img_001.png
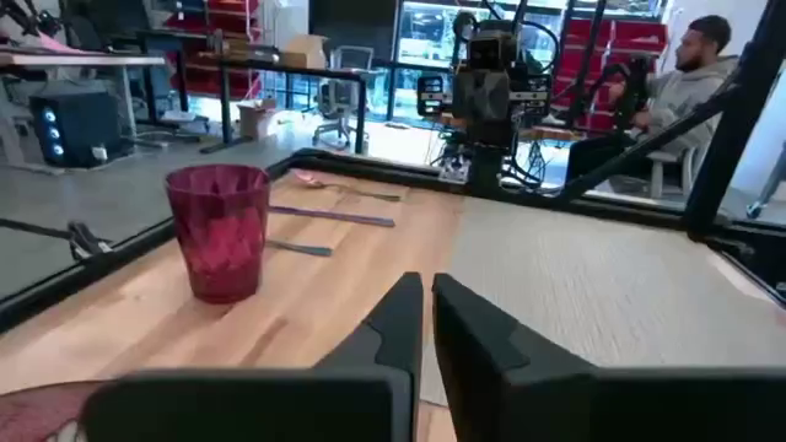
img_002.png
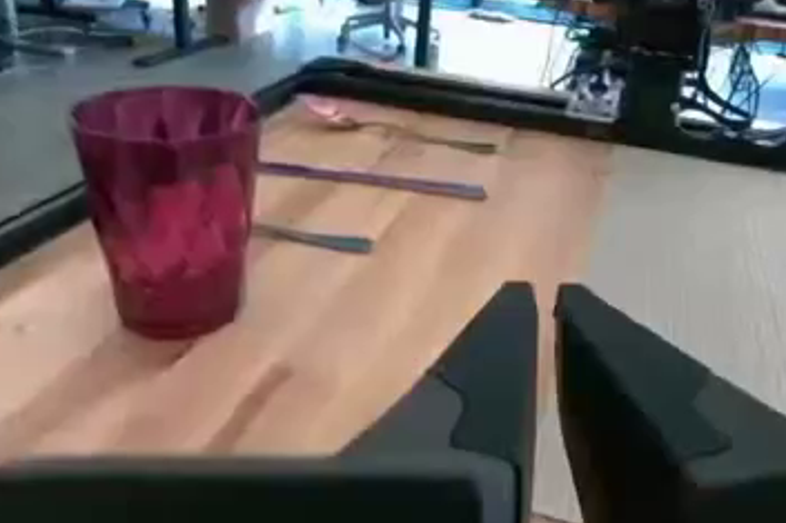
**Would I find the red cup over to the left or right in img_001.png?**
left

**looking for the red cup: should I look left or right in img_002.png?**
left

